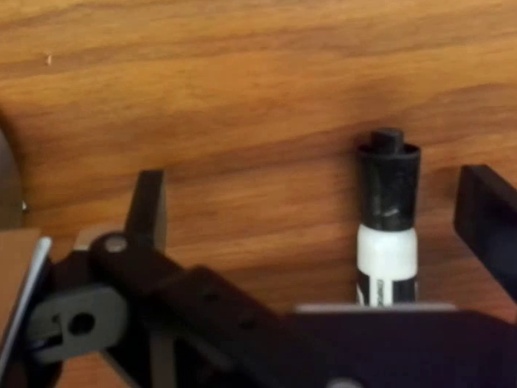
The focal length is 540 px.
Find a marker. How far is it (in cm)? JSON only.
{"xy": [388, 157], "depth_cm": 15.6}
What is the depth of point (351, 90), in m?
0.171
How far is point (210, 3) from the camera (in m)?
0.170
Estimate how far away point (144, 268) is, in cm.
10.7
